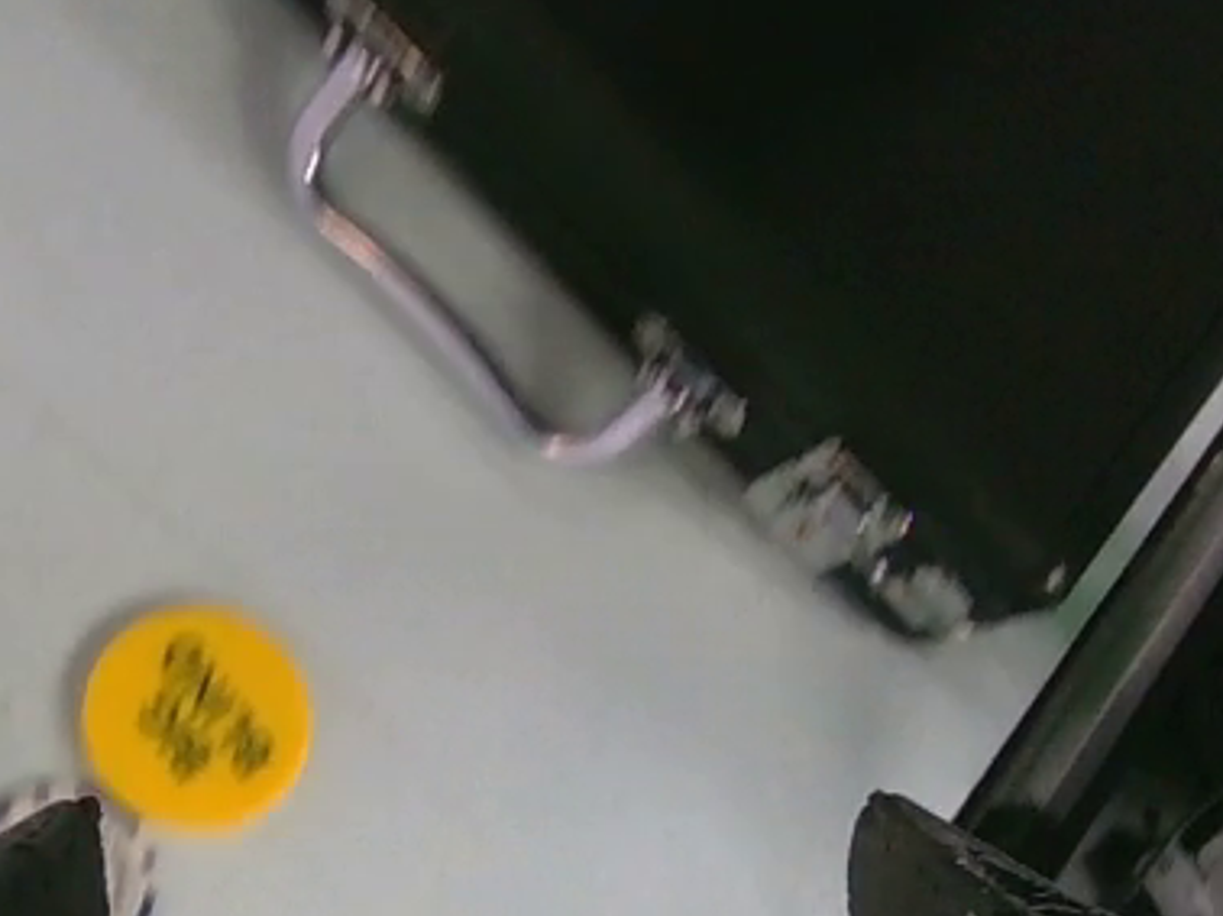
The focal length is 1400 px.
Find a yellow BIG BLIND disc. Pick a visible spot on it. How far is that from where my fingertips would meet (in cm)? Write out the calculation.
Where the fingertips would meet: pixel (470, 838), depth ≈ 14.9 cm
Yellow BIG BLIND disc: pixel (195, 720), depth ≈ 30.6 cm
Ahead = object depth − fingertip depth = 30.6 − 14.9 = 15.7 cm
Right of the fingertips ≈ -6.2 cm
Down from the fingertips ≈ -0.6 cm
Distance = √(ahead² + right² + down²) = √(15.7² + (-6.2)² + (-0.6)²) = 16.9 cm
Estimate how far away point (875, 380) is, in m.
0.31
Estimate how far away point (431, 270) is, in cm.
34.9
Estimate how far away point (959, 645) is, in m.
0.38
